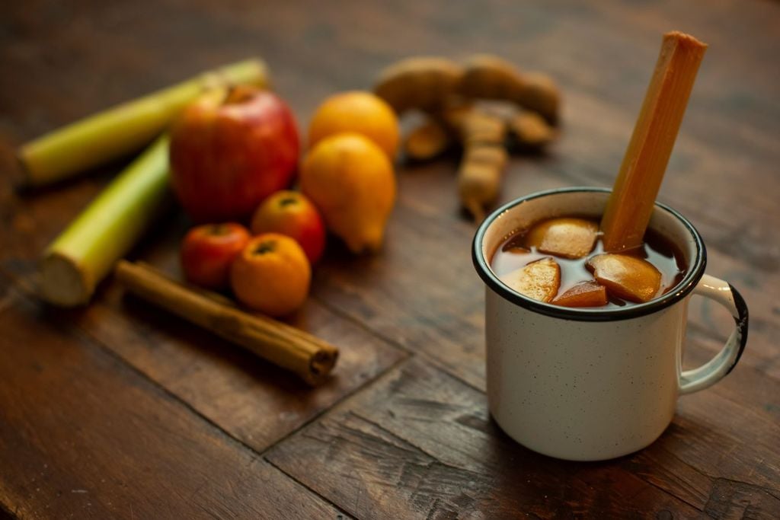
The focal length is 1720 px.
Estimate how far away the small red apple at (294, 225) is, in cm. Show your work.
Edge pixels: (256, 210), (325, 246)
True size ≈ 4.1 cm
Apparent size = √((325 − 256)² + (246 − 210)²) = 78 px
Depth = focal length × true size / apparent size = 1720 × 4.1 / 78 = 90.4 cm
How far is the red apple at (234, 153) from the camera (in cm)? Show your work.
Edge pixels: (237, 85), (237, 220)
True size ≈ 7.3 cm
Apparent size = 220 − 85 = 135 px
Depth = focal length × true size / apparent size = 1720 × 7.3 / 135 = 93.0 cm
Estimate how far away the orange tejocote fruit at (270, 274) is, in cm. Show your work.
Edge pixels: (270, 233), (270, 316)
True size ≈ 4.1 cm
Apparent size = 316 − 233 = 83 px
Depth = focal length × true size / apparent size = 1720 × 4.1 / 83 = 85.0 cm
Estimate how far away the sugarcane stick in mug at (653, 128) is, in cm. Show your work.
Edge pixels: (687, 35), (614, 253)
True size ≈ 10.1 cm
Apparent size = √((687 − 614)² + (253 − 35)²) = 230 px
Depth = focal length × true size / apparent size = 1720 × 10.1 / 230 = 75.5 cm
